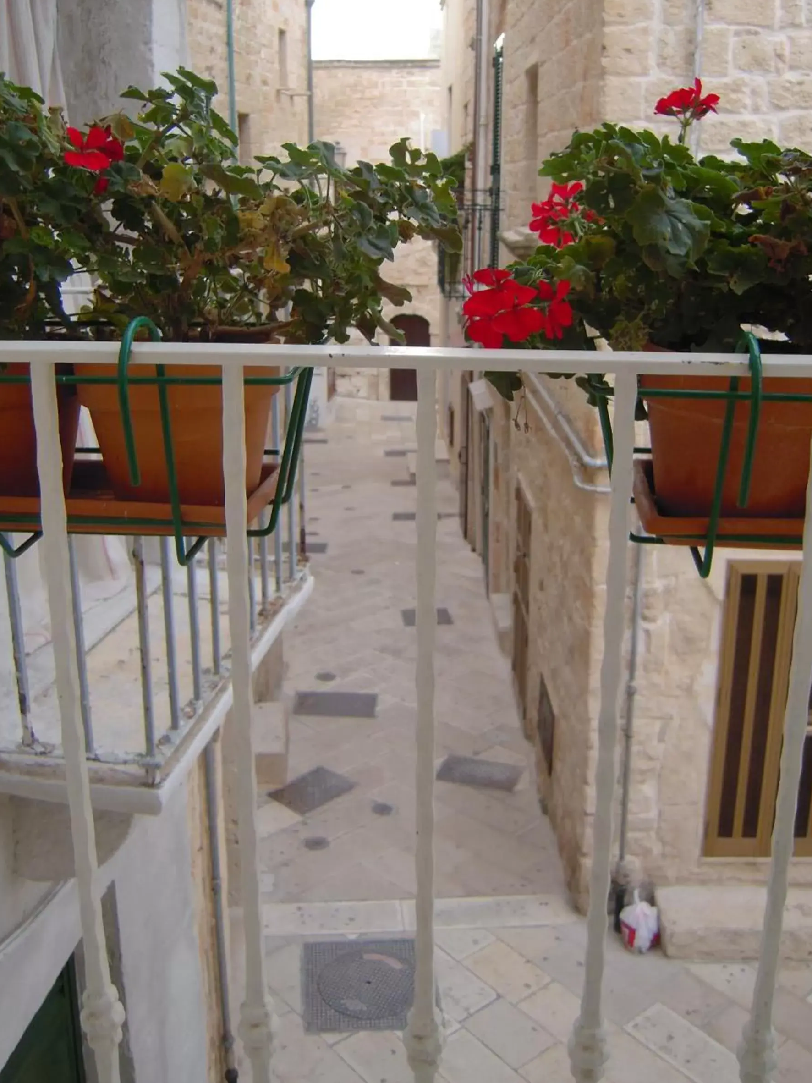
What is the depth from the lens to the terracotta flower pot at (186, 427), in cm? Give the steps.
Edge pixels: (78, 392), (276, 392)
Physical size parallel to the image plane ≈ 30.0 cm
Size in pixels = 276 − 78 = 198 px
Focal length ≈ 1050 px
Depth = focal length × physical size ÷ size in pixels = 1050 × 30.0 ÷ 198 = 159.1 cm
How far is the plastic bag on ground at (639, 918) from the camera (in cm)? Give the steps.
Edge pixels: (636, 890), (636, 953)
Physical size parallel to the image plane ≈ 33.2 cm
Size in pixels = 953 − 890 = 63 px
Depth = focal length × physical size ÷ size in pixels = 1050 × 33.2 ÷ 63 = 553.3 cm
